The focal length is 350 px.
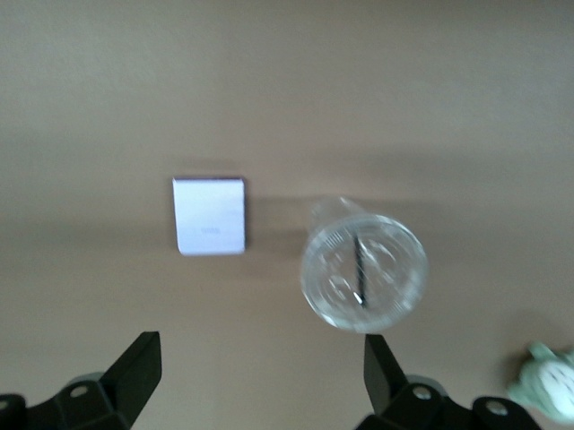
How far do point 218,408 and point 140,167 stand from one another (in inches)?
13.62

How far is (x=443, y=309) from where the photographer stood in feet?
1.506

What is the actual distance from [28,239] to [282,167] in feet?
0.994

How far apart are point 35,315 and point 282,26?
1.458 feet

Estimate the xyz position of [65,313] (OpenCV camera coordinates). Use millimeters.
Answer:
(-275, 119, 424)

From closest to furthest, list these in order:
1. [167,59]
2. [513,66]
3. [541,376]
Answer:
[167,59] < [513,66] < [541,376]

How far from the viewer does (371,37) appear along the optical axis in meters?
0.355

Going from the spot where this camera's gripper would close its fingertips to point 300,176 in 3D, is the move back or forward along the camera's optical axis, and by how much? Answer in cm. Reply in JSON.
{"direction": "forward", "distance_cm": 22.9}

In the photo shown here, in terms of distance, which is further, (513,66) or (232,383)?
(232,383)

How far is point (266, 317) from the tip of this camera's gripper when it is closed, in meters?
0.290

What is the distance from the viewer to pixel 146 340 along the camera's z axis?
137mm

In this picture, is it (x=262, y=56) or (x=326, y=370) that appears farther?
(x=326, y=370)

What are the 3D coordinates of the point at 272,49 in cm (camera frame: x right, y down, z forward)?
(-1.7, -17.0, 35.2)

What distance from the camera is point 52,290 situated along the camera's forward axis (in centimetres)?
41.4

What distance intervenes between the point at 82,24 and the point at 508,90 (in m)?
0.448

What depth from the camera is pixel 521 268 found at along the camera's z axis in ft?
1.470

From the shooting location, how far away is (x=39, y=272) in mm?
406

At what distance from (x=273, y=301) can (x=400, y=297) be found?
0.194m

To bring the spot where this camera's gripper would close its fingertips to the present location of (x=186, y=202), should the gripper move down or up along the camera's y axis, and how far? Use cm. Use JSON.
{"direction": "up", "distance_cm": 7.6}

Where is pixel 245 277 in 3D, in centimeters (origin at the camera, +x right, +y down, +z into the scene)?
(-5.4, 7.5, 42.6)

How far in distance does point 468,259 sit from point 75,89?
0.491 meters

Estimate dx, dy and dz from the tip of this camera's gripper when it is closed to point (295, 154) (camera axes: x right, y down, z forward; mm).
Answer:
(18, -128, 222)

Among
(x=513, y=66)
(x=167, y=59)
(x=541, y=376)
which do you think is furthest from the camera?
(x=541, y=376)

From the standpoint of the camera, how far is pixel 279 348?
1.509ft

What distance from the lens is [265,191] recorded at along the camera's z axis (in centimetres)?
39.6

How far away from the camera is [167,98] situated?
1.178 ft

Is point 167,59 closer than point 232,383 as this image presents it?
Yes
